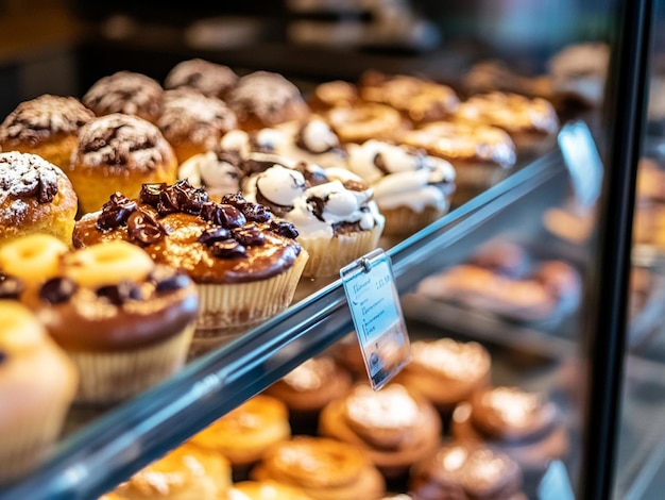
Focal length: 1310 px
Edge to edge, how wide is the cream filled pastry seen at (x=323, y=213)? Give it in millimetres. Roughly is fine. Number only. 66
What is the longest measurement of the blurred pastry in background seen at (x=513, y=426)? Give it in millimetres. Roughly is fine. Number only. 92
Which is the closer of the two, the blurred pastry in background seen at (x=513, y=426) or the golden brown pastry seen at (x=207, y=248)? golden brown pastry
What's the range from the camera to the paper cupcake liner seen at (x=129, y=369)? Give it in millimetres. Roughly is fine. Number only. 508
how long is the thing, the golden brown pastry seen at (x=207, y=248)
Give it in millimetres. Roughly is fine. Number only. 92
How long is the sweet bread roll seen at (x=385, y=427) please? Give it in millimetres. Roughly is fine. Number only. 89
